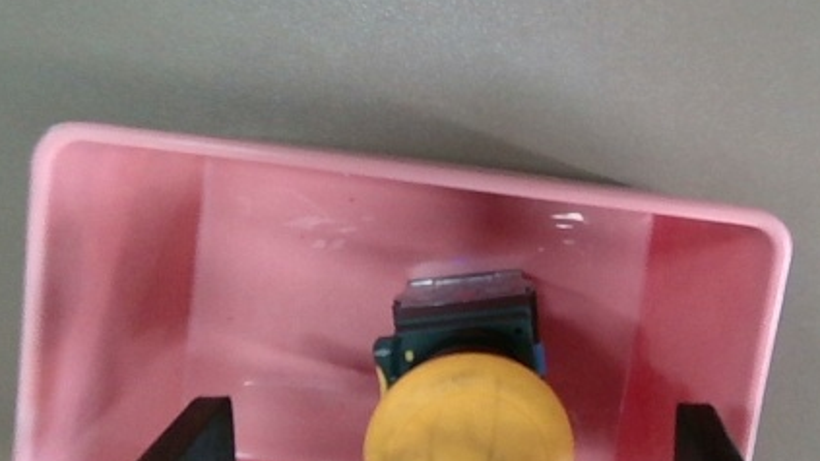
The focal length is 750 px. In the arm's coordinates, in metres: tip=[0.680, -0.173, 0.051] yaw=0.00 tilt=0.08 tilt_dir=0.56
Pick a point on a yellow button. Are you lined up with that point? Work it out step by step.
Yellow button: at (470, 444)
Where the gripper would land: (461, 421)
Error right in the image: about 0.001 m
Error up in the image: about 0.009 m (as if seen from straight overhead; perspective puts the point's pixel below the landing spot)
Image right, in the arm's axes = (cos(yaw), sin(yaw)) = (cos(0.00), sin(0.00)) = (1.000, 0.000)
Image up, in the arm's axes = (-sin(yaw), cos(yaw)) = (0.000, 1.000)
Move = error right * image right + error up * image up = 0.001 * (1.000, 0.000) + 0.009 * (0.000, 1.000) = (0.001, 0.009) m
New position = tip + move = (0.680, -0.173) + (0.001, 0.009) = (0.681, -0.164) m
Distance to move = sqrt(0.001^2 + 0.009^2) = 0.009 m
Lined up (within 0.02 m)? 0.009 < 0.02, so yes
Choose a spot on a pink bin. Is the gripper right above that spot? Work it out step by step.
Pink bin: at (202, 266)
Where the gripper would land: (461, 421)
Error right in the image: about -0.071 m
Error up in the image: about 0.025 m
Image right, in the arm's axes = (cos(yaw), sin(yaw)) = (cos(0.00), sin(0.00)) = (1.000, 0.000)
Image up, in the arm's axes = (-sin(yaw), cos(yaw)) = (0.000, 1.000)
Move = error right * image right + error up * image up = -0.071 * (1.000, 0.000) + 0.025 * (0.000, 1.000) = (-0.071, 0.025) m
New position = tip + move = (0.680, -0.173) + (-0.071, 0.025) = (0.609, -0.148) m
Distance to move = sqrt((-0.071)^2 + 0.025^2) = 0.075 m
Lined up (within 0.02 m)? 0.075 >= 0.02, so no
